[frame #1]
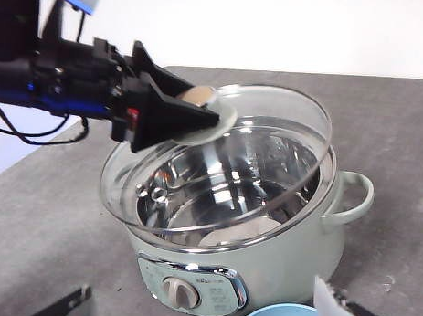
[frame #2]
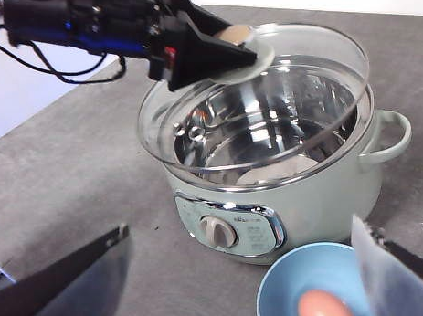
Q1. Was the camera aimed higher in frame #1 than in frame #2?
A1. yes

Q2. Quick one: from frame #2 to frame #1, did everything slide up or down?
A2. down

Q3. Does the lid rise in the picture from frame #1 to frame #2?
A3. yes

